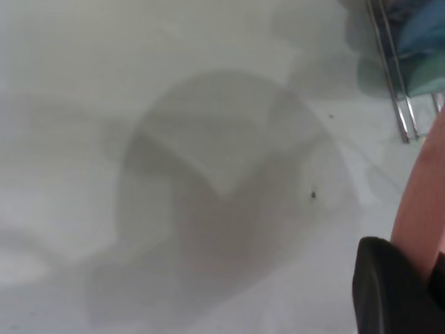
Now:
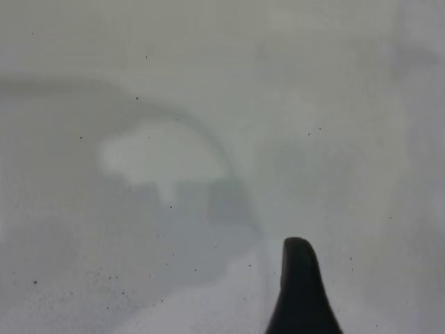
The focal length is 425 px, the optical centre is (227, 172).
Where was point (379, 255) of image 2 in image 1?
out of view
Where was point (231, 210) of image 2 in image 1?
out of view
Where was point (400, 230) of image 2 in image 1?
out of view
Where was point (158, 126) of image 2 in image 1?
out of view
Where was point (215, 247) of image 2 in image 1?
out of view
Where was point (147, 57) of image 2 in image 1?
out of view
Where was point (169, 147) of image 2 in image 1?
out of view
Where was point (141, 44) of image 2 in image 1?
out of view
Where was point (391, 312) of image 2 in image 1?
out of view
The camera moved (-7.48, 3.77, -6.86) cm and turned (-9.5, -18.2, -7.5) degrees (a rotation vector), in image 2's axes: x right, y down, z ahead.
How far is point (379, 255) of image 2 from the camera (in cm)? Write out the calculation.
In image 1: out of view, so can't triangulate
Depth by eye ≈ 28.9 cm
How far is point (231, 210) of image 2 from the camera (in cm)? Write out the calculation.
In image 1: out of view, so can't triangulate
Depth by eye ≈ 24.3 cm
